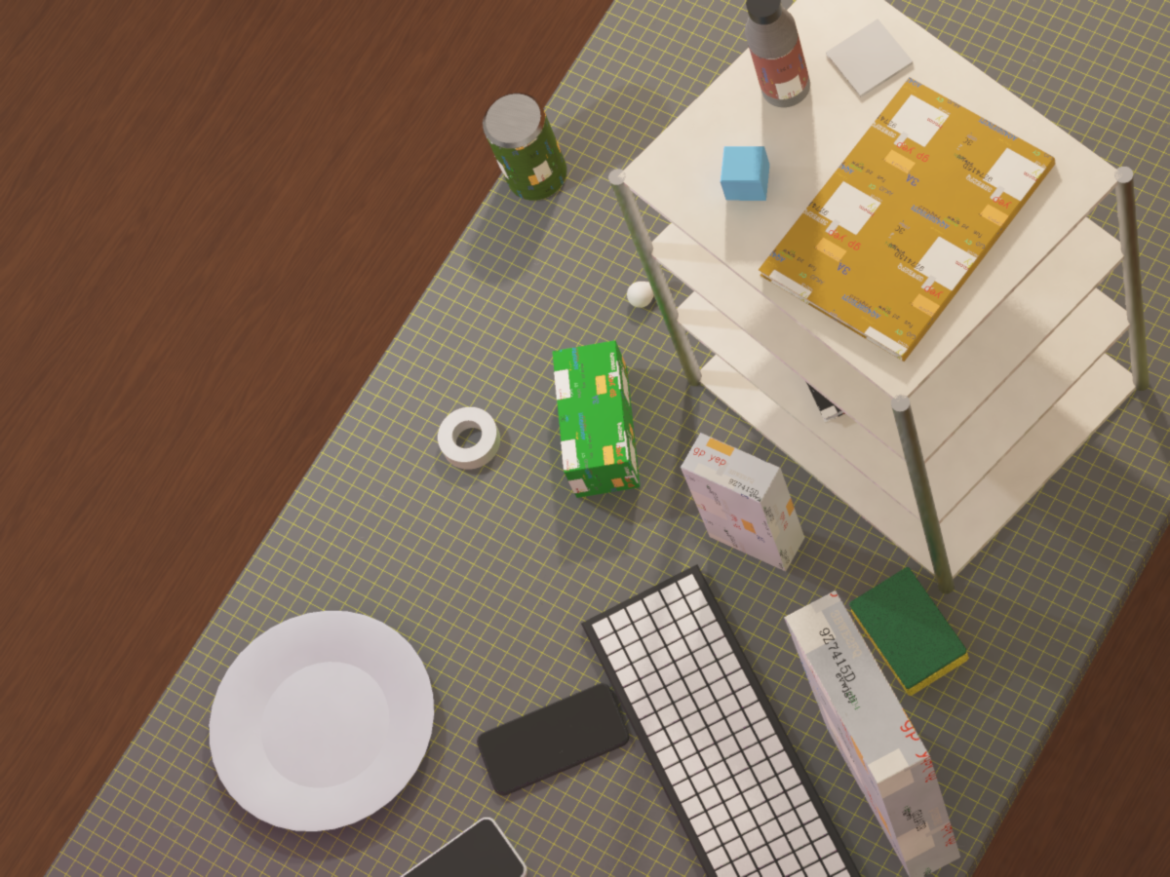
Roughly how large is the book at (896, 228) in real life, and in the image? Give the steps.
Physical span: about 22.9 cm
Edge pixels: (830, 316), (982, 117)
Span in the image = sqrt((982 - 830)^2 + (316 - 117)^2) = 250 px
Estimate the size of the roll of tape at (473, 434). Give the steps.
Physical span: about 6.1 cm
Edge pixels: (442, 452), (494, 423)
Span in the image = sqrt((494 - 442)^2 + (452 - 423)^2) = 60 px
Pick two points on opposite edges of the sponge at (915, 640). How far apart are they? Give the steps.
Physical span: about 11.0 cm
Edge pixels: (878, 585), (940, 676)
Span in the image = sqrt((940 - 878)^2 + (676 - 585)^2) = 110 px
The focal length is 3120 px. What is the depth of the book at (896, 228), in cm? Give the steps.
Depth = focal length * physical span / span in the image = 3120 * 22.9 / 250 = 285.8 cm
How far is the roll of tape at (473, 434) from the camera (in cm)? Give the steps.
Depth = focal length * physical span / span in the image = 3120 * 6.1 / 60 = 317.2 cm
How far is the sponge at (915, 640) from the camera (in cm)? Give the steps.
Depth = focal length * physical span / span in the image = 3120 * 11.0 / 110 = 312.0 cm
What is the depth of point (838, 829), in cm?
297.0
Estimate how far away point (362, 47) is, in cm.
446.3
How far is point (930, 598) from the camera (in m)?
3.020
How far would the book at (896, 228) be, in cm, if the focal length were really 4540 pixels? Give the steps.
Depth = focal length * physical span / span in the image = 4540 * 22.9 / 250 = 415.9 cm
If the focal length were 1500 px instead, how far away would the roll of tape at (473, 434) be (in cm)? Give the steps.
Depth = focal length * physical span / span in the image = 1500 * 6.1 / 60 = 152.5 cm
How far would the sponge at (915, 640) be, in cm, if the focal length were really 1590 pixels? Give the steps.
Depth = focal length * physical span / span in the image = 1590 * 11.0 / 110 = 159.0 cm
